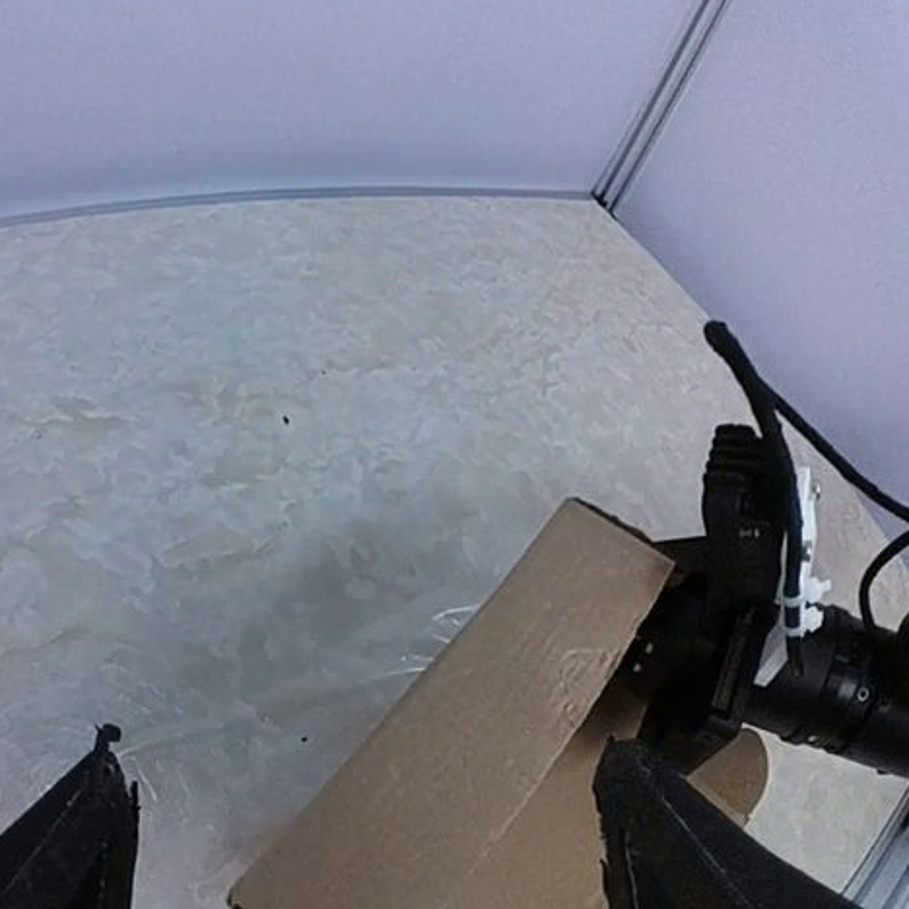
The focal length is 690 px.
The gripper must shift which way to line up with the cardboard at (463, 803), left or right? Right
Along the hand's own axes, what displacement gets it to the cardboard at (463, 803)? Right: 2.9 cm, down: 7.9 cm, forward: 4.9 cm
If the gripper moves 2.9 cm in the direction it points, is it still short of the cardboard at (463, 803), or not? Yes
